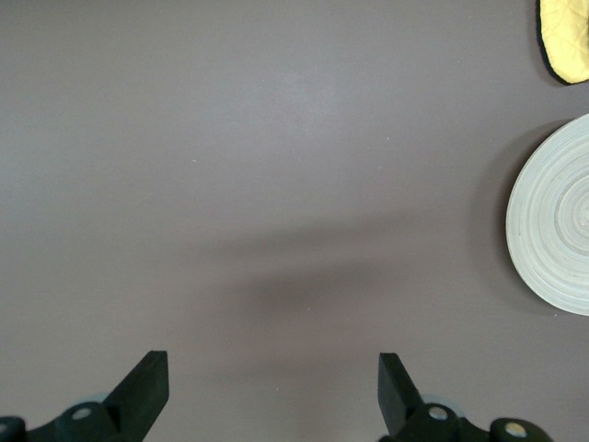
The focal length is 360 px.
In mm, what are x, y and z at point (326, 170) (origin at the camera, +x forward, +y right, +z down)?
(517, 42, -78)

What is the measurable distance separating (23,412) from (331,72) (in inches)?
29.24

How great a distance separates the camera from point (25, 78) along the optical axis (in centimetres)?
50.3

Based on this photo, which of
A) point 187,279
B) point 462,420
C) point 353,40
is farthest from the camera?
point 187,279

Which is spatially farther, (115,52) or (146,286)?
(146,286)

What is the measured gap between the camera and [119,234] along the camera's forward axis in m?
0.542

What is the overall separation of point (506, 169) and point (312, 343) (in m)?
0.390

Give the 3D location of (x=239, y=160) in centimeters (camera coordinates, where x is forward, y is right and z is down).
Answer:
(51.8, -8.4, -9.3)

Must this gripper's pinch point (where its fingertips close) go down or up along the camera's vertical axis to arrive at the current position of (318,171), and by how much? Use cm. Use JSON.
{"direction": "up", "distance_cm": 13.9}

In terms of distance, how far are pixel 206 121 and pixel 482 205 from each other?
421mm

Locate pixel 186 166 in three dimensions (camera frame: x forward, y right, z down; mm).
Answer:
(521, -162, -86)

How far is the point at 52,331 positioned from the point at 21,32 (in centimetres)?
44.6

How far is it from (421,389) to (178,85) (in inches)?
23.69

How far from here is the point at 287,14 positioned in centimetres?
48.2

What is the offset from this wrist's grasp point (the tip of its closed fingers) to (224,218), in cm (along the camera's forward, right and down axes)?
(36.9, -9.9, -7.2)

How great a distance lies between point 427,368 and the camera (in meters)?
0.572

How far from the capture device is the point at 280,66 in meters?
0.494

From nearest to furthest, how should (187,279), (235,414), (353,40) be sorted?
(353,40), (187,279), (235,414)

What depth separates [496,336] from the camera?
1.838 ft

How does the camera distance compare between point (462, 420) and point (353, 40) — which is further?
point (353, 40)

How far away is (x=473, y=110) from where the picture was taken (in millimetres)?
499

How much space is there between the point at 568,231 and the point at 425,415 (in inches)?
21.10

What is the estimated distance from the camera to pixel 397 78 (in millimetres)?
494

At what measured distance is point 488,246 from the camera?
53.5cm

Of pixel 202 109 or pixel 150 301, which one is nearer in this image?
pixel 202 109

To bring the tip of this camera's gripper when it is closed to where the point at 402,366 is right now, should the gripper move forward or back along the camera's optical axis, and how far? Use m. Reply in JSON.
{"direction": "back", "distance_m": 0.031}

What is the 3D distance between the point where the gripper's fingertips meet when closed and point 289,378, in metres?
0.455
